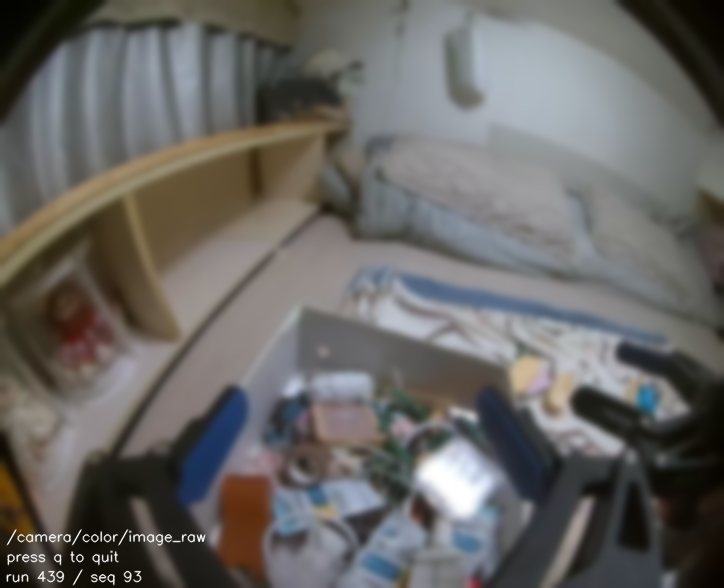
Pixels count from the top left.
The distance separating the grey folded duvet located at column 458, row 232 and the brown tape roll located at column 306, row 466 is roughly 69.7 cm.
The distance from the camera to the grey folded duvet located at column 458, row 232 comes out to 72.6 cm.
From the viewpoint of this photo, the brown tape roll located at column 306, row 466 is 23.4 cm away.
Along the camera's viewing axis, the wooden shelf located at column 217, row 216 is 73.7 cm out.
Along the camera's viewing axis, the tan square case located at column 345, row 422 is 28.2 cm out.
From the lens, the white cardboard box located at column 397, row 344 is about 31.8 cm away.
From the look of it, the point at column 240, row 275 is 53.9 cm from the camera.
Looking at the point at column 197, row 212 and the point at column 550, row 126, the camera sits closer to the point at column 197, row 212.
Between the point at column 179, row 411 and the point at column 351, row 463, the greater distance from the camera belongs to the point at column 179, row 411.
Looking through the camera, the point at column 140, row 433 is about 27.9 cm away.
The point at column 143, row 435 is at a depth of 27.9 cm.
